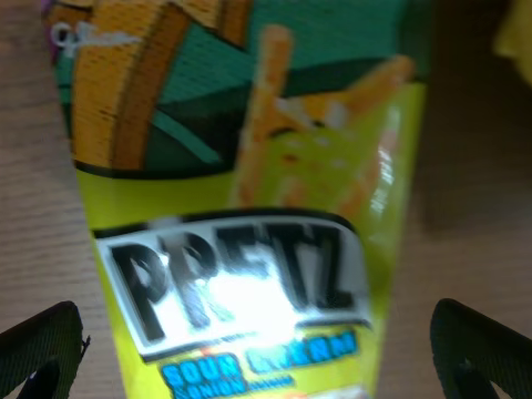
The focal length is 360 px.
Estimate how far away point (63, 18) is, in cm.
7.0
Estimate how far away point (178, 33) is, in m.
0.071
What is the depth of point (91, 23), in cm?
7.0
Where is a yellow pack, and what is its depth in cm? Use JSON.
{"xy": [243, 100], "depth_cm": 7.4}
